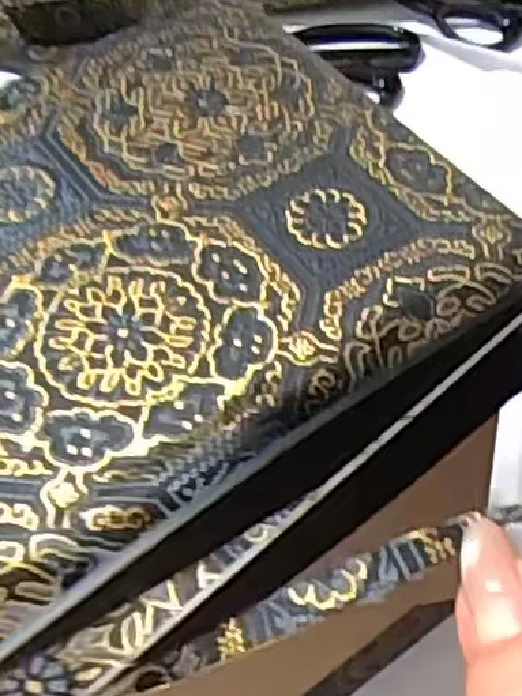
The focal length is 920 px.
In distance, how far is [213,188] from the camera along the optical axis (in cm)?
20.2

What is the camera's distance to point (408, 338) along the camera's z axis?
174 mm

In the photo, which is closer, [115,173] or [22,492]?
[22,492]

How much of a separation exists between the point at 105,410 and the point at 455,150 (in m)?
0.45

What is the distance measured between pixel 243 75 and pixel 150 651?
0.14m

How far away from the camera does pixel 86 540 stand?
15.5 centimetres

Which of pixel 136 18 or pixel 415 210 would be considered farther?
pixel 136 18

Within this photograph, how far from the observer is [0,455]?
16.7 cm

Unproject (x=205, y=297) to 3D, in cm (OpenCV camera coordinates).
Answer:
(-1.0, -1.0, 18.3)

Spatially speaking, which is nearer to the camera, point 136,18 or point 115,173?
point 115,173

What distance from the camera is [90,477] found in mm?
162

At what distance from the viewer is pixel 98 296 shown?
0.19m

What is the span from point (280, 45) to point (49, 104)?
0.06 meters

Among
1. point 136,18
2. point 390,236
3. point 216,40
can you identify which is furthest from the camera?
point 136,18

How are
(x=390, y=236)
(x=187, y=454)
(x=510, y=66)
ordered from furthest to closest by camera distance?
1. (x=510, y=66)
2. (x=390, y=236)
3. (x=187, y=454)

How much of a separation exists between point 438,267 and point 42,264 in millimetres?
80

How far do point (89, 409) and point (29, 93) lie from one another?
0.10m

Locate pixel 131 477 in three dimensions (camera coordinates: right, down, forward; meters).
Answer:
(-0.021, 0.022, 0.160)

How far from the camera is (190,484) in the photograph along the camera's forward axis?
6.21 inches

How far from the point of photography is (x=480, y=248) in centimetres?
18.2

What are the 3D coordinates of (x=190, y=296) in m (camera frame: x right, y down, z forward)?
(-0.013, -0.010, 0.183)

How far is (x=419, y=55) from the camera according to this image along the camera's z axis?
0.55m
